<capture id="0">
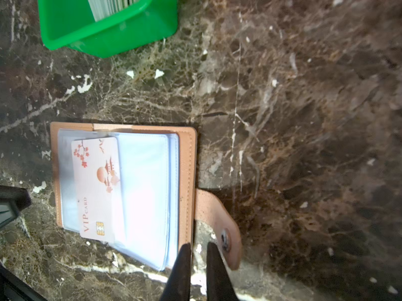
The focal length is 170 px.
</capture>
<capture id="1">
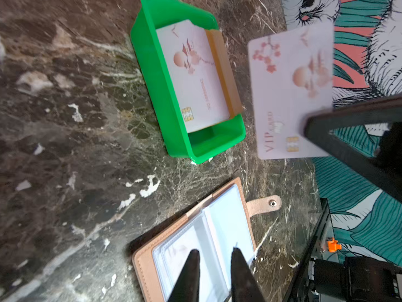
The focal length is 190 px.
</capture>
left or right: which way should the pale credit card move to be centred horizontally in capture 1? left
